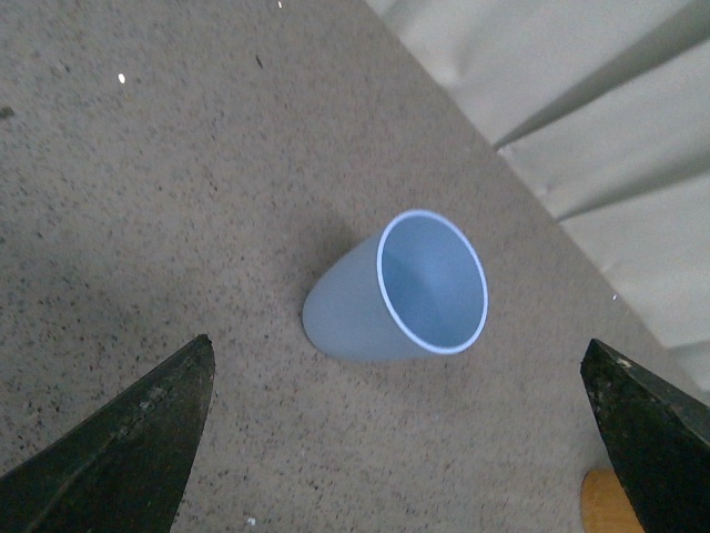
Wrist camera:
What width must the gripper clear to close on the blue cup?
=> 7.1 cm
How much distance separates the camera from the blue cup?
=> 29.5 cm
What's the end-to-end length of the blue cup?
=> 10.6 cm
